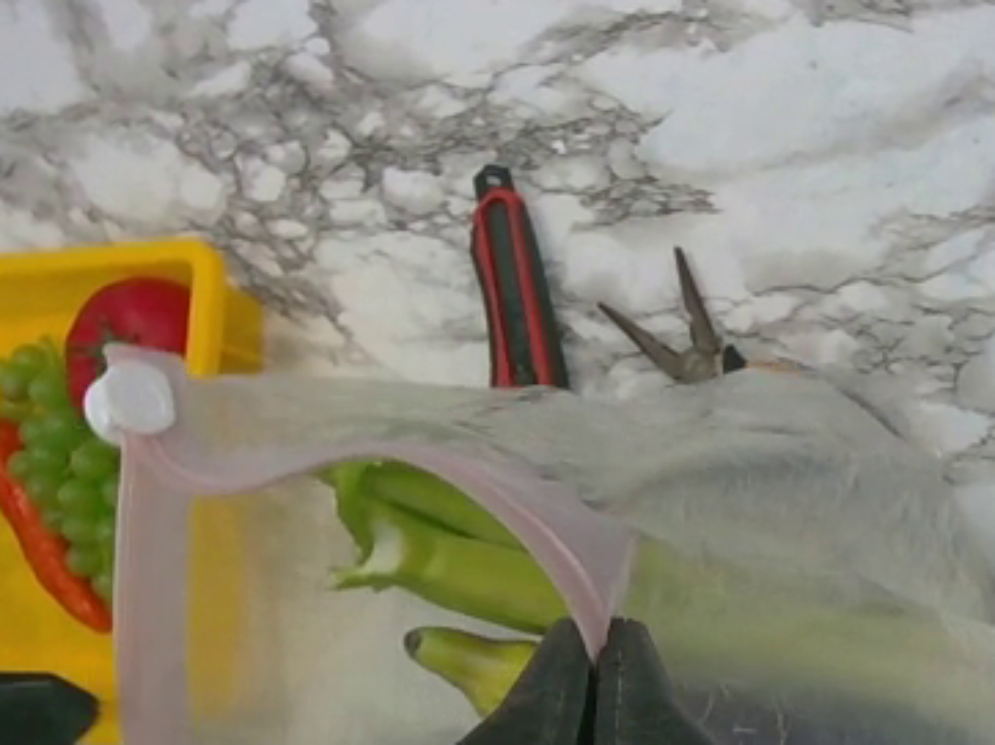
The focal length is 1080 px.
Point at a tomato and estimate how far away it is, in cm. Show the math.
Pixel: (141, 309)
Endpoints: (67, 364), (188, 293)
Size in the image = sqrt((188 - 67)**2 + (364 - 293)**2) = 140 px
Real size ~ 6.9 cm
Depth = focal length * real size / size in the image = 1080 * 6.9 / 140 = 53.2 cm
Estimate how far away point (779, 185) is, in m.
0.507
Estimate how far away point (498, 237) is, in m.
0.526
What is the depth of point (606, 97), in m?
0.538
